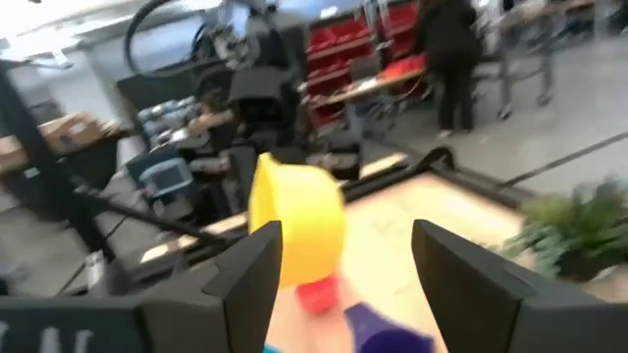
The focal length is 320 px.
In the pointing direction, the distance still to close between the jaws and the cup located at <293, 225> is 1.7 in.
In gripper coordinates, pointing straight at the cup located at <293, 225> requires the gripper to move down.
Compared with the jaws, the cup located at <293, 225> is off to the left.
